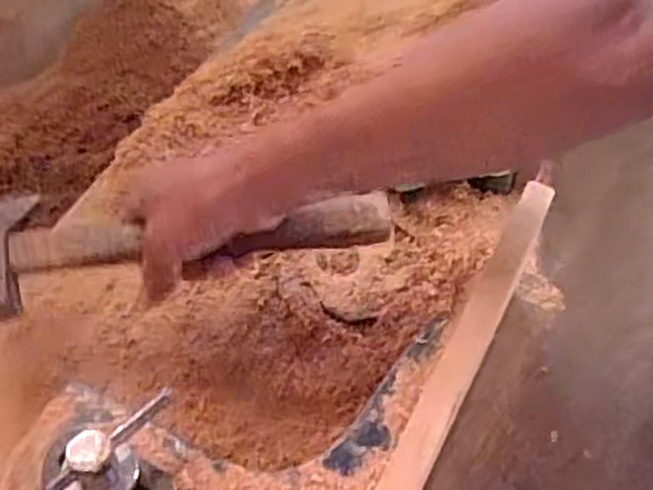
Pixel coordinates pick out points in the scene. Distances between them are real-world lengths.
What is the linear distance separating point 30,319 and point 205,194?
201mm

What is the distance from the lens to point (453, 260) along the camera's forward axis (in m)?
0.615

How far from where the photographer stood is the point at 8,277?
1.655 ft

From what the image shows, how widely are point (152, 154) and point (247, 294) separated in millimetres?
162

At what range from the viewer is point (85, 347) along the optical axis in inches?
22.32

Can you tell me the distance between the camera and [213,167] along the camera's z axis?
0.474 meters

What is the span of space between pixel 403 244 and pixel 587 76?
0.878ft

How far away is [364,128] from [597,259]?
1.012ft

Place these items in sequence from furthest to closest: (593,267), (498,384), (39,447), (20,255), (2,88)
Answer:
(2,88)
(593,267)
(498,384)
(20,255)
(39,447)

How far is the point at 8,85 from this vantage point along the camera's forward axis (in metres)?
1.257

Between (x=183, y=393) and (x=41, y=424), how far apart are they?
5.88 inches

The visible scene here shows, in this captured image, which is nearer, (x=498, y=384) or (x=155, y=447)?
(x=155, y=447)

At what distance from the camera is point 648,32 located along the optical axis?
0.365 meters

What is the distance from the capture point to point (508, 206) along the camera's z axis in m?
0.655

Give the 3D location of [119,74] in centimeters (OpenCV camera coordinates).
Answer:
(-39.0, -32.0, 141.8)

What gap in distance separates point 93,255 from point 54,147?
91.1 cm

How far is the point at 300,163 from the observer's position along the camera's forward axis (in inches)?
17.99

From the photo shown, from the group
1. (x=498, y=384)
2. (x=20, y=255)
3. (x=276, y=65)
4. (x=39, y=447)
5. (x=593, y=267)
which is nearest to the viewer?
(x=39, y=447)

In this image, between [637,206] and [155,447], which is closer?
[155,447]

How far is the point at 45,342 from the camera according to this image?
1.849 ft

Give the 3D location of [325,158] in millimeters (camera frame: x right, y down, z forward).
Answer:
(-1, -52, 453)

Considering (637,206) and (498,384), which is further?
(637,206)

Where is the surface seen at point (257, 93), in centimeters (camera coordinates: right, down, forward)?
(-6.6, -14.5, 72.0)
